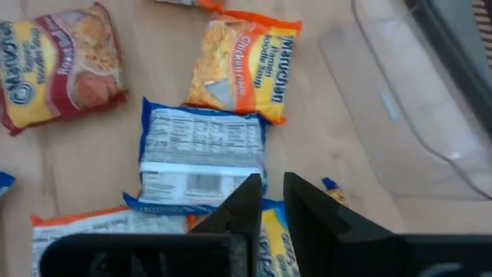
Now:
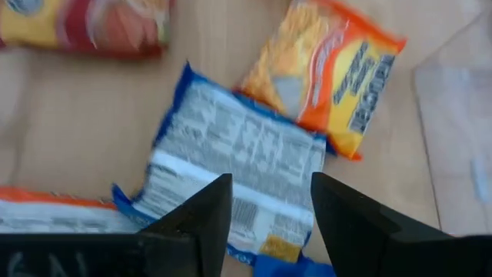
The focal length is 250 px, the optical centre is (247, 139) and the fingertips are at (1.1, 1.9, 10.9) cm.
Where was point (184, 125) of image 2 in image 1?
[155, 140]
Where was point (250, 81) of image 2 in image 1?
[191, 95]
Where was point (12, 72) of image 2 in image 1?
[30, 146]
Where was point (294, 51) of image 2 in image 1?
[216, 61]
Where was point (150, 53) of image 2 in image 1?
[116, 99]
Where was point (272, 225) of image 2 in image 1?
[232, 184]
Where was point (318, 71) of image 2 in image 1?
[237, 70]
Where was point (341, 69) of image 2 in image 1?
[254, 61]
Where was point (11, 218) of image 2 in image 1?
[67, 233]
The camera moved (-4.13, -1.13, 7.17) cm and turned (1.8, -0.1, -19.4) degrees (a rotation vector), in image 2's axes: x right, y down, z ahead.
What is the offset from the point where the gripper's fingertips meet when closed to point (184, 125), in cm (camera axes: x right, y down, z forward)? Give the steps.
Same point in image 1: (155, 140)
Lens distortion: small
Corrected for the turn = (155, 140) rotated by (-1.8, 0.1, 19.4) degrees = (159, 117)
Shift in x = 159 − 184 = -25 px
Pixels from centre = 159 − 247 = -88 px
Depth = (focal length × move right − pixels from centre × move ahead) ÷ shift = (250 × (-4.13) − (-88) × 7.17) ÷ (-25) = (-1032.5 − (-630.96)) ÷ (-25) = -401.54 ÷ (-25) = 16.1 cm
Right of the camera = (x − centre x) × depth ÷ focal length = (184 − 247) × 16.1 ÷ 250 = -4.1 cm
Down from the camera = (y − centre y) × depth ÷ focal length = (125 − 139) × 16.1 ÷ 250 = -0.9 cm
Offset = (right, down, depth) − fingertips = (-4.1, -0.9, 16.1) − (1.1, 1.9, 10.9) = (-5.2, -2.8, 5.2) cm
If I closed now, would that point be between the fingertips? no
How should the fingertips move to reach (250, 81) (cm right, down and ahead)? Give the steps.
Same point in image 1: (191, 95)
Lens distortion: small
Corrected for the turn = (191, 95) rotated by (-1.8, 0.1, 19.4) degrees = (208, 87)
Shift in x = 208 − 250 = -42 px
Pixels from centre = 208 − 247 = -39 px
Depth = (focal length × move right − pixels from centre × move ahead) ÷ shift = (250 × (-4.13) − (-39) × 7.17) ÷ (-42) = (-1032.5 − (-279.63)) ÷ (-42) = -752.87 ÷ (-42) = 17.9 cm
Right of the camera = (x − centre x) × depth ÷ focal length = (250 − 247) × 17.9 ÷ 250 = 0.2 cm
Down from the camera = (y − centre y) × depth ÷ focal length = (81 − 139) × 17.9 ÷ 250 = -4.2 cm
Offset = (right, down, depth) − fingertips = (0.2, -4.2, 17.9) − (1.1, 1.9, 10.9) = (-0.9, -6.1, 7.0) cm
If I closed now, would that point be between the fingertips? no
